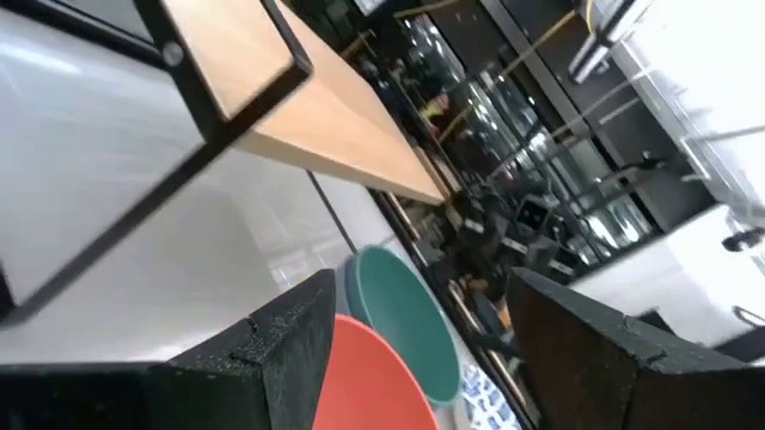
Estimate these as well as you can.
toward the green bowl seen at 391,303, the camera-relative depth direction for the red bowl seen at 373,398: farther
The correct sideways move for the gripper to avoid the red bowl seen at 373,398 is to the right.
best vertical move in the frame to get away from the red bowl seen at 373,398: up
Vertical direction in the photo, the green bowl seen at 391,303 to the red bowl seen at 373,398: down.
